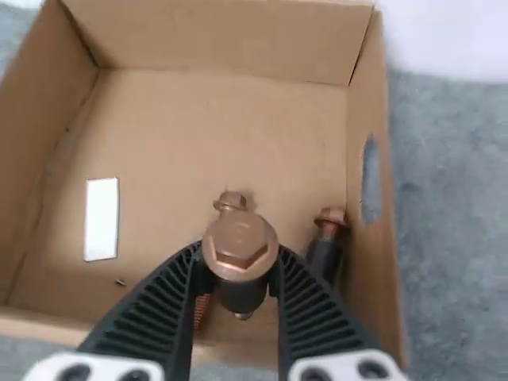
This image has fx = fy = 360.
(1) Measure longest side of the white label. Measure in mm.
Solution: Approximately 51 millimeters.
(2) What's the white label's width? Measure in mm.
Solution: Approximately 21 millimeters.
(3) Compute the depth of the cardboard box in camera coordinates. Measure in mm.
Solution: Approximately 251 millimeters.
